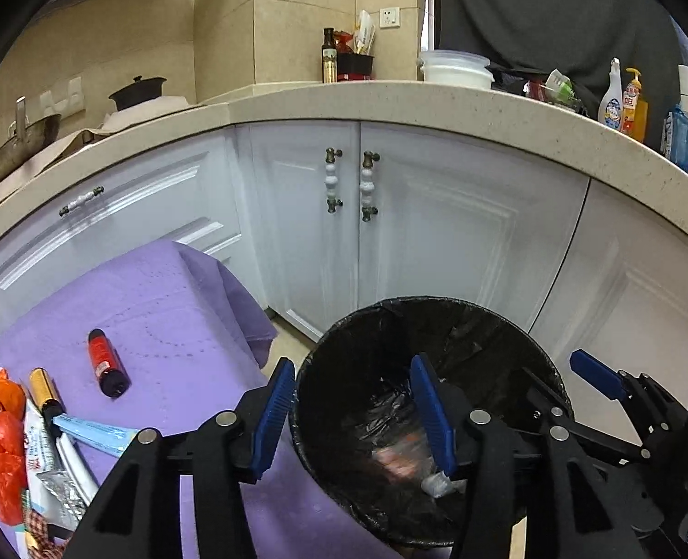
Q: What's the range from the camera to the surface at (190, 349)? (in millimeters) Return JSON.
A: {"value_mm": 181}
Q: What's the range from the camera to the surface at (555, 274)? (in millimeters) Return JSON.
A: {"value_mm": 300}
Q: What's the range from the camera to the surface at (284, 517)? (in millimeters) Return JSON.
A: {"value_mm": 96}
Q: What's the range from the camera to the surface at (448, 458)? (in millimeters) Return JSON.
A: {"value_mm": 62}
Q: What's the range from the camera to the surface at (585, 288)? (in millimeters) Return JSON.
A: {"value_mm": 272}
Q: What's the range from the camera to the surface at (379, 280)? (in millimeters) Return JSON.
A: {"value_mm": 543}
